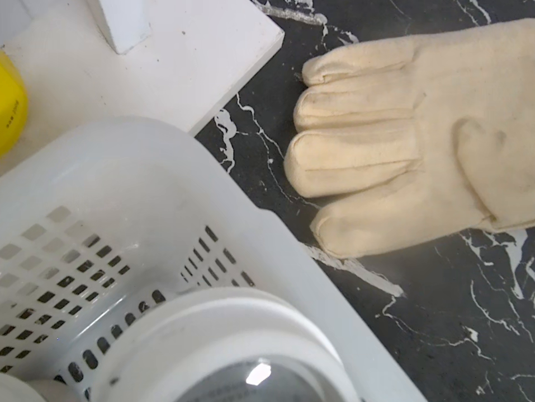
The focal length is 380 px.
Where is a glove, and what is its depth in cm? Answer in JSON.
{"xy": [477, 127], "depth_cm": 24.6}
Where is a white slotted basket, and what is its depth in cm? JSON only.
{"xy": [119, 220], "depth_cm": 15.4}
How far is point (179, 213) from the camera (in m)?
0.15
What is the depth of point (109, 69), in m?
0.22
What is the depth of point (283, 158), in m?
0.24
